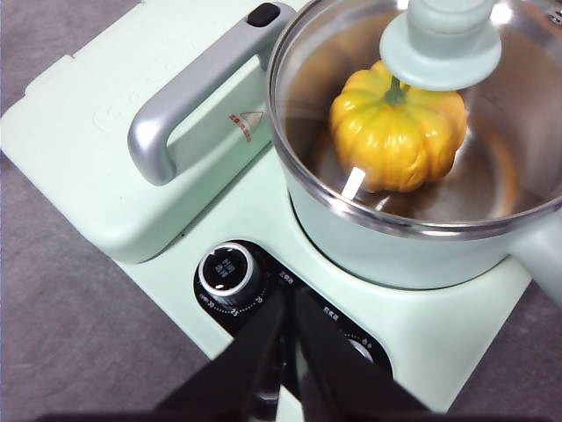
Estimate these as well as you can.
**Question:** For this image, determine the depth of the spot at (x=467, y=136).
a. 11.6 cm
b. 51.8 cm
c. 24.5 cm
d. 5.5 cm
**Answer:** c

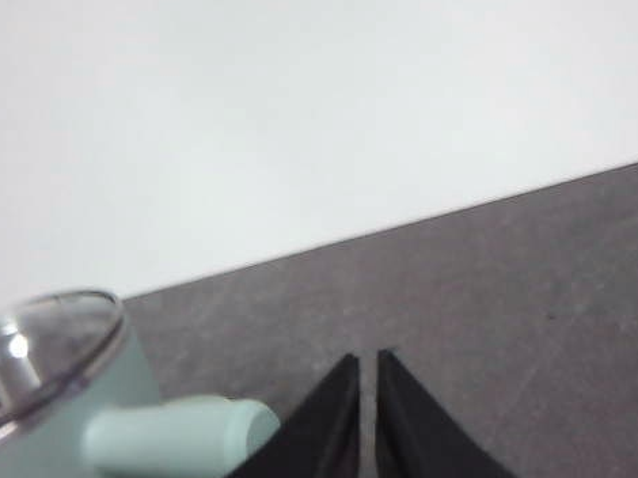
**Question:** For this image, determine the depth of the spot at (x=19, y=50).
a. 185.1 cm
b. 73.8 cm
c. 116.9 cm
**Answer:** b

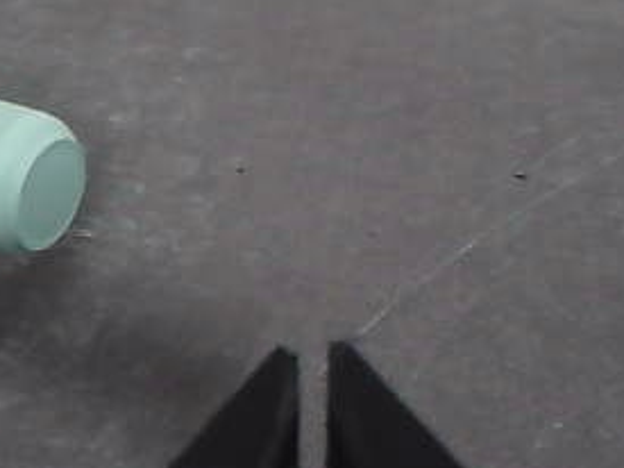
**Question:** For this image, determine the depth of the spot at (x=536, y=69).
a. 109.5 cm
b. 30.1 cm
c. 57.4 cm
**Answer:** c

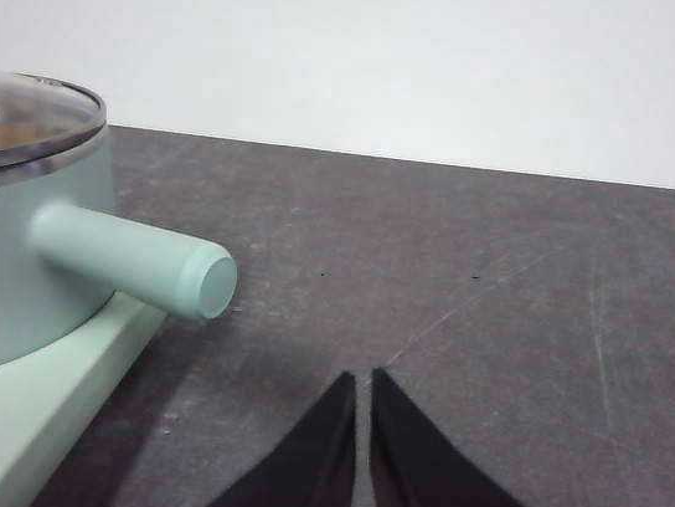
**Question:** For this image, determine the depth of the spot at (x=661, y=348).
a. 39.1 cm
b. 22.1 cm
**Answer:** a

